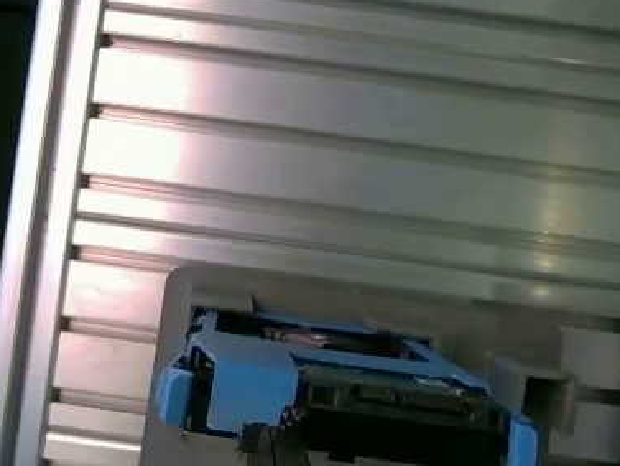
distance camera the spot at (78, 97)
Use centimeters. It's about 34.8 centimeters away.
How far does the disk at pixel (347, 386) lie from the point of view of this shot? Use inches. That's 8.4 inches.
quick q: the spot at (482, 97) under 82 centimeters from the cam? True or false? True.
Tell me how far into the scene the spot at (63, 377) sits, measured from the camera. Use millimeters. The depth is 350 millimeters.
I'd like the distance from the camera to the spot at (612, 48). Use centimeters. It's 38.0 centimeters away.
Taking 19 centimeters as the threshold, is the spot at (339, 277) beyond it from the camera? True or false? True.
